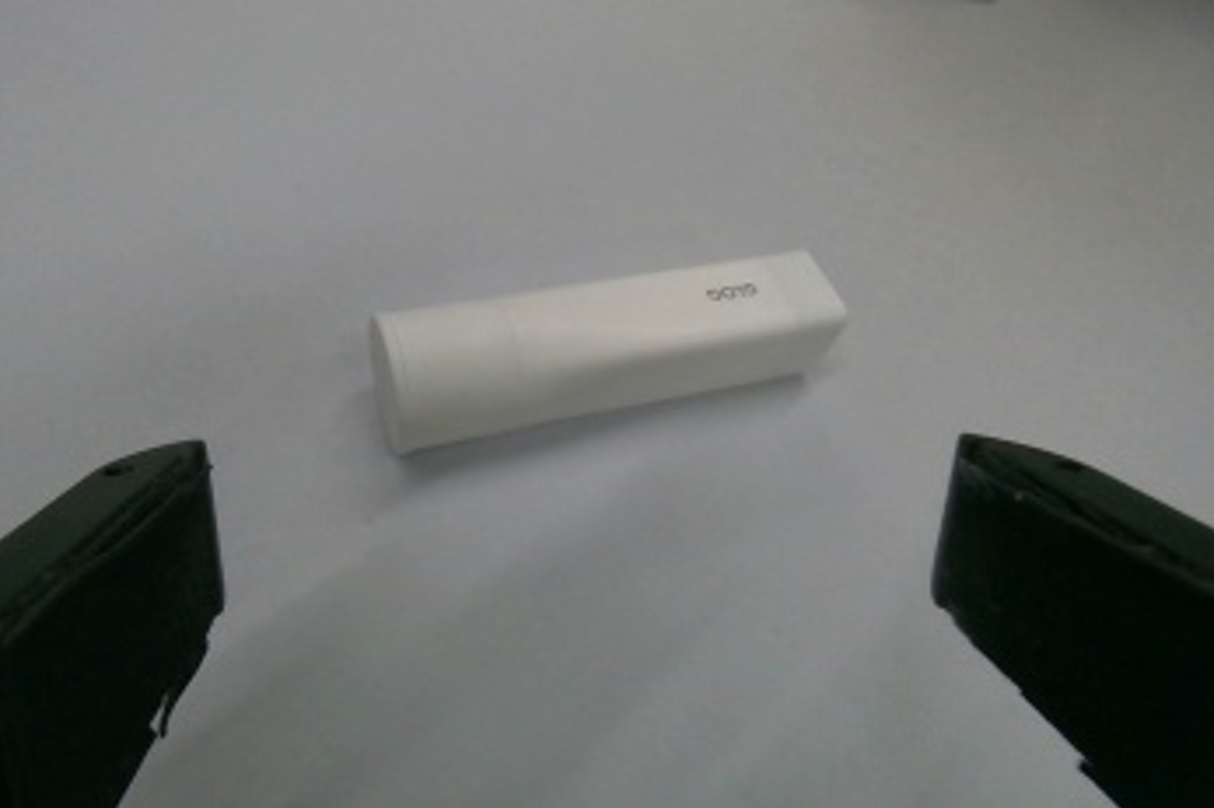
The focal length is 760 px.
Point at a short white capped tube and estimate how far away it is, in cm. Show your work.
Location: (607, 348)
Edge pixels: (374, 386), (845, 316)
Size in the image = √((845 - 374)² + (386 - 316)²) = 476 px
Physical size ≈ 9.1 cm
Distance from the camera = focal length · physical size / size in the image = 760 · 9.1 / 476 = 14.5 cm
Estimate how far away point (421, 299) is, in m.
0.16
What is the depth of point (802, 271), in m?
0.15
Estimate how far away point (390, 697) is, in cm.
12.0
